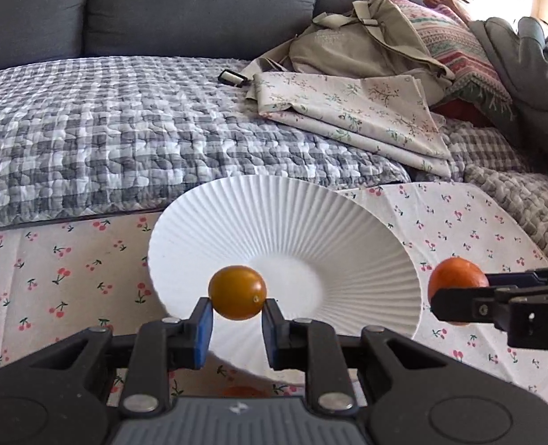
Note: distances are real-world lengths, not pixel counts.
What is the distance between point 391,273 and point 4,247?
0.36 meters

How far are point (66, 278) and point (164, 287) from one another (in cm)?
10.9

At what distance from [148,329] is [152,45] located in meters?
0.75

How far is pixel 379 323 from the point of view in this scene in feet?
0.76

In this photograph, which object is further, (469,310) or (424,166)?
(424,166)

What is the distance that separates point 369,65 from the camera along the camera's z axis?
1.999 ft

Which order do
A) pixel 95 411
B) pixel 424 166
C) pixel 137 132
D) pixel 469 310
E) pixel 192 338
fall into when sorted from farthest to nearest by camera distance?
pixel 424 166
pixel 137 132
pixel 469 310
pixel 192 338
pixel 95 411

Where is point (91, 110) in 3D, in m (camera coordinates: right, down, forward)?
(-0.218, -0.138, 0.341)

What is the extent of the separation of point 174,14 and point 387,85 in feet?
1.62

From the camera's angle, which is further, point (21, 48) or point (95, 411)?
point (21, 48)

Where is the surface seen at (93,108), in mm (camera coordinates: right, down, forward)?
(-219, -143, 348)

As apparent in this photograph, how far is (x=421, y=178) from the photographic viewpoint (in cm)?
45.6

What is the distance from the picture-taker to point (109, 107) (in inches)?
14.01

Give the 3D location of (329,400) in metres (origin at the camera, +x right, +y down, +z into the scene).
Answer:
(0.012, 0.037, 0.062)

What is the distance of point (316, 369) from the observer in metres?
0.07

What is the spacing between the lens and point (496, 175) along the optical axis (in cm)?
45.7

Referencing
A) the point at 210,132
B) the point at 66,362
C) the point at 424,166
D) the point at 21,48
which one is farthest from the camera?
the point at 21,48

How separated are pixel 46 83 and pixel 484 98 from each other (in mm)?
862

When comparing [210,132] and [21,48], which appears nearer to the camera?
[210,132]

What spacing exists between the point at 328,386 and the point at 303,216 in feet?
0.83

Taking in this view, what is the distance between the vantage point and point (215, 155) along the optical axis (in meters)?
0.35

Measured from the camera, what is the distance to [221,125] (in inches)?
15.00

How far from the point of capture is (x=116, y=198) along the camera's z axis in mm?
299
